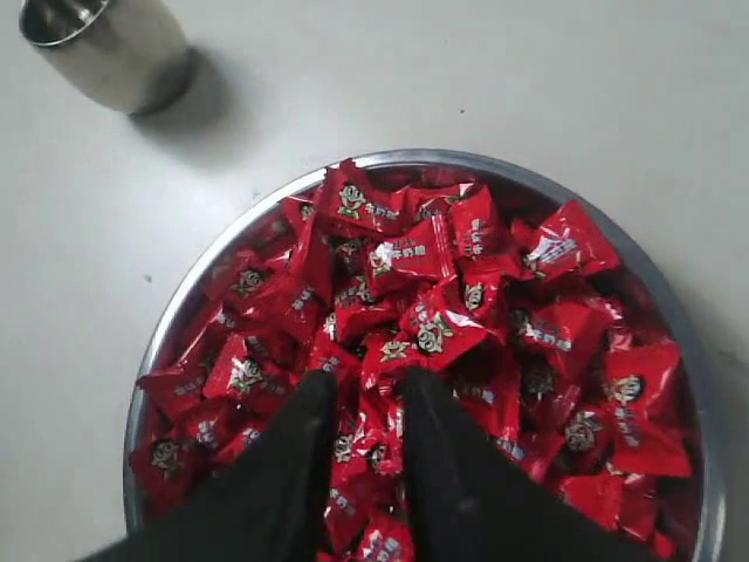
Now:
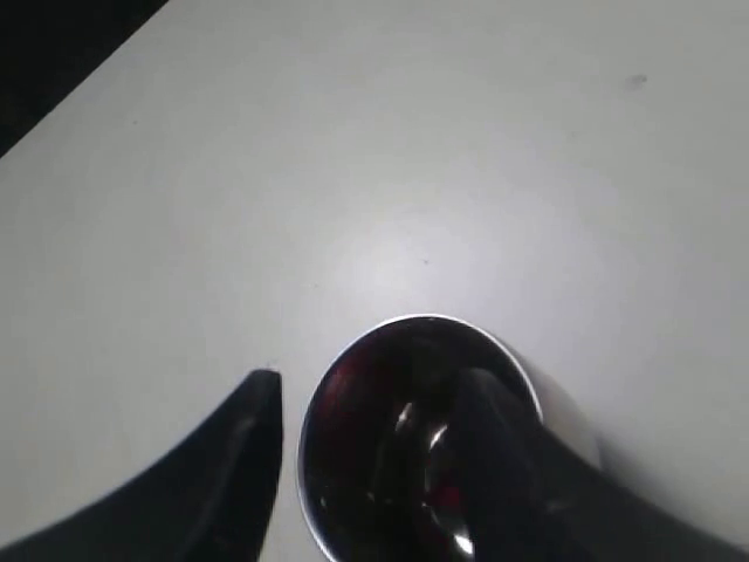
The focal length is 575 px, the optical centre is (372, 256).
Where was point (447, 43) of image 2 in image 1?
out of view
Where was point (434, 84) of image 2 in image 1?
out of view
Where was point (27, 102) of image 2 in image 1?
out of view
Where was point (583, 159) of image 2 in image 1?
out of view
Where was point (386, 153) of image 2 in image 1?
out of view
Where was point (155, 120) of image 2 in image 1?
out of view
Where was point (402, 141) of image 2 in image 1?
out of view
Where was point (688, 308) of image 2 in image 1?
out of view
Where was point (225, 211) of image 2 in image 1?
out of view
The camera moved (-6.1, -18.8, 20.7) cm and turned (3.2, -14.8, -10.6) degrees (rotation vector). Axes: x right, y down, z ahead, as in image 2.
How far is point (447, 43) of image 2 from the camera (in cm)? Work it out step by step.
Same point in image 1: out of view, so can't triangulate
Depth by eye ≈ 31.8 cm
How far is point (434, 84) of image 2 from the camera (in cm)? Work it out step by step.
Same point in image 1: out of view, so can't triangulate
Depth by eye ≈ 30.8 cm
